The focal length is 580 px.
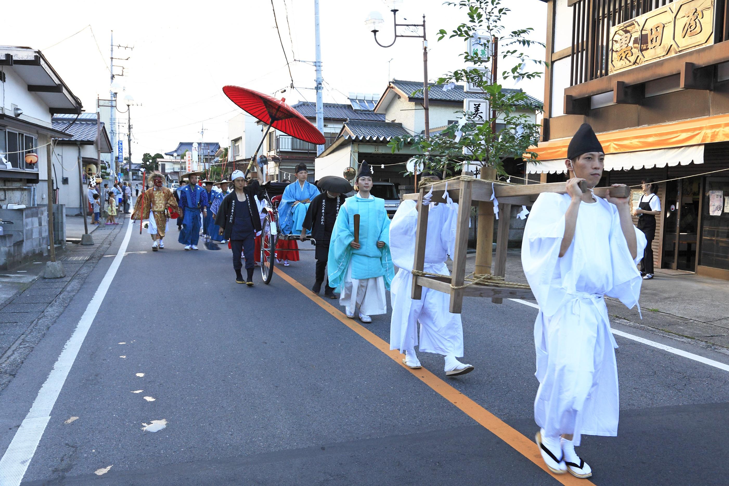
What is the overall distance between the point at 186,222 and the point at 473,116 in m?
7.47

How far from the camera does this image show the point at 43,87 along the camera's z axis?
15727mm

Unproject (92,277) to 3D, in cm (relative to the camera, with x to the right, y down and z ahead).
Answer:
(-462, 58, 989)

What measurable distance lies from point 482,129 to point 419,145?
107 centimetres

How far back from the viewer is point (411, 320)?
486 cm

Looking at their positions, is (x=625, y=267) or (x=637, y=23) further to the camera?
(x=637, y=23)

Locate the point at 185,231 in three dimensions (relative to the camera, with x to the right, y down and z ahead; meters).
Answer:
(-4.42, -0.28, 14.34)

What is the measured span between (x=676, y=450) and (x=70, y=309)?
266 inches

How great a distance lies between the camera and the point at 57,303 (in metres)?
7.66

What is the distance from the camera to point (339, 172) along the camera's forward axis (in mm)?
24781

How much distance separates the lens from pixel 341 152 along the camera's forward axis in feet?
78.5

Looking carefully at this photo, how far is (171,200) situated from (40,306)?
728 cm

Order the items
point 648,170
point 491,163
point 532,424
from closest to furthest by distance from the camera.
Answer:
1. point 532,424
2. point 491,163
3. point 648,170

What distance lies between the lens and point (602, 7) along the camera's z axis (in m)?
12.1

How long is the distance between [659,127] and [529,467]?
815 cm

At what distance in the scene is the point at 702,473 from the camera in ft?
10.2

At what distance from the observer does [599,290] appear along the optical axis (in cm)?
305

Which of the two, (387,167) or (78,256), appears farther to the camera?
(387,167)

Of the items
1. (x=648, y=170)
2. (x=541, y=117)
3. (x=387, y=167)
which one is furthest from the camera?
(x=387, y=167)

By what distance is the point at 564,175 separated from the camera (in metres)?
14.9

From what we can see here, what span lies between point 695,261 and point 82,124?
1135 inches

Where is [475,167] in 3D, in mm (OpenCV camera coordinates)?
(1931, -1327, 10164)

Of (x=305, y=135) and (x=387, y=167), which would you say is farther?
(x=387, y=167)
